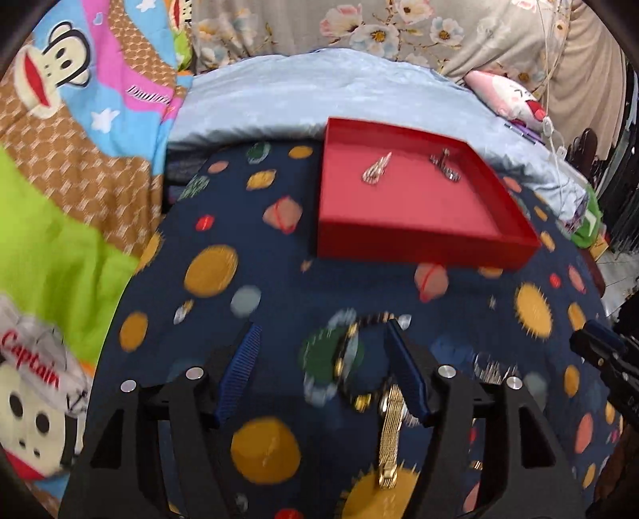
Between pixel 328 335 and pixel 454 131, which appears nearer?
pixel 328 335

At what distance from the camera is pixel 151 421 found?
55 millimetres

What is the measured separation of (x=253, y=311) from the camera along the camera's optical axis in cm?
18.7

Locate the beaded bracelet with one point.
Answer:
(352,351)

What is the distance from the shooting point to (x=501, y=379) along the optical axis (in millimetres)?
149

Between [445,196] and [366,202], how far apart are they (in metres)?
0.121

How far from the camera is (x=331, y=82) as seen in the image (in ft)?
1.767

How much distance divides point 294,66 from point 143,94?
1.928 ft

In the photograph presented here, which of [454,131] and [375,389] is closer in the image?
[375,389]

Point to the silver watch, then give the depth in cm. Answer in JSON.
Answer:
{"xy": [445, 167], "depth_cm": 33.6}

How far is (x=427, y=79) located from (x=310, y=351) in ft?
3.760

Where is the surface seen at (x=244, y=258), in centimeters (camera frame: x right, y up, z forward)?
(-6.9, 0.1, 21.9)

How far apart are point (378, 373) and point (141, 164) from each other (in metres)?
0.388

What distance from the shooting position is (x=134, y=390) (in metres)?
0.056

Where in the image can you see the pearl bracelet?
(376,171)

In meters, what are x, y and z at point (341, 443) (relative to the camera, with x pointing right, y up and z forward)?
(0.014, -0.121, 0.128)

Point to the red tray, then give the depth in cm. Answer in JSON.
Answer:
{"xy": [423, 240], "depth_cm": 19.2}

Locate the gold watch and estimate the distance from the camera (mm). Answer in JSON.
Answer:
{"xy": [390, 431], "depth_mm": 132}

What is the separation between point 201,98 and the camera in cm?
43.7

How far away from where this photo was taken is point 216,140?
0.339 m

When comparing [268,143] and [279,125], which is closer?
[279,125]

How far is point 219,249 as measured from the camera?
0.224 m
